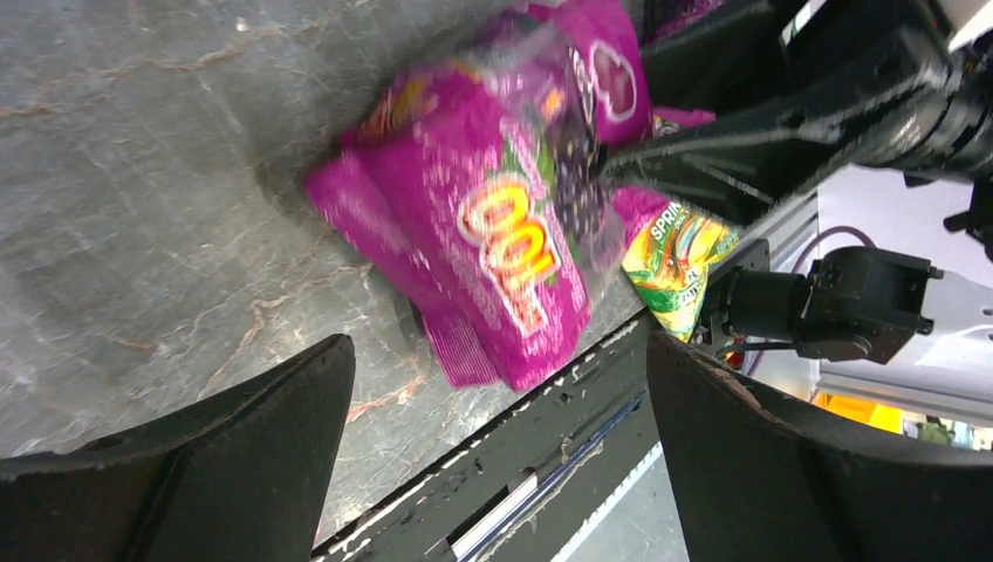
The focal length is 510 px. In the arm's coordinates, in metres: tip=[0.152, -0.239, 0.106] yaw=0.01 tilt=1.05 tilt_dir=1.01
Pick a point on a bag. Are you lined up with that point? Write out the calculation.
Bag: pixel (492, 246)
Where the gripper would land if lowered straight down: (342, 315)
Offset right in the picture: about 0.027 m
Offset up in the picture: about 0.030 m
Picture right, in the arm's axes = (cos(yaw), sin(yaw)) = (cos(0.01), sin(0.01)) = (1.000, 0.010)
Picture up, in the arm's axes = (-sin(yaw), cos(yaw)) = (-0.010, 1.000)
Move = offset right * picture right + offset up * picture up = 0.027 * (1.000, 0.010) + 0.030 * (-0.010, 1.000) = (0.027, 0.030) m
New position = tip + move = (0.152, -0.239) + (0.027, 0.030) = (0.179, -0.209) m
Distance to move = sqrt(0.027^2 + 0.030^2) = 0.040 m
Lined up (within 0.02 m)? 0.040 >= 0.02, so no
